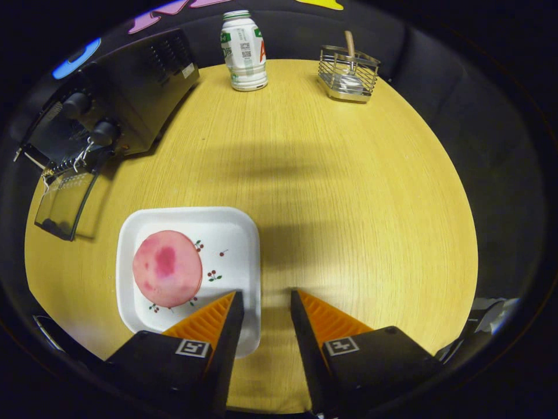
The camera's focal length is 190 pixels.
The distance between the camera and the surface at (111,171) comes out to 8.4 inches.
Depth-wise, of the surface at (418,242) and the surface at (178,115), the nearer is the surface at (418,242).
The z-distance from the camera to the surface at (244,246) is 6.6 inches.
